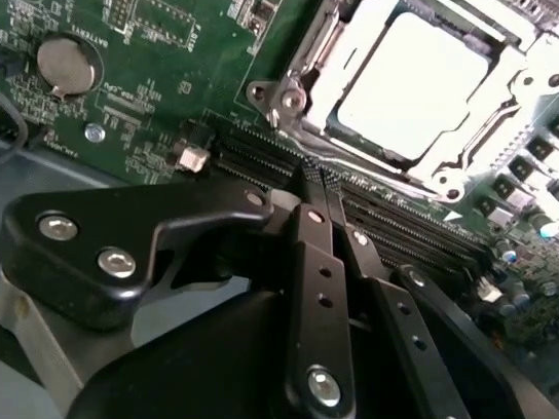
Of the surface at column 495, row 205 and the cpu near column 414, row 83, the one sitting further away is the surface at column 495, row 205.
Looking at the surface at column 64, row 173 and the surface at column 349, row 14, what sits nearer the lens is the surface at column 349, row 14.
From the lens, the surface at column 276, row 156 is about 168 mm away.
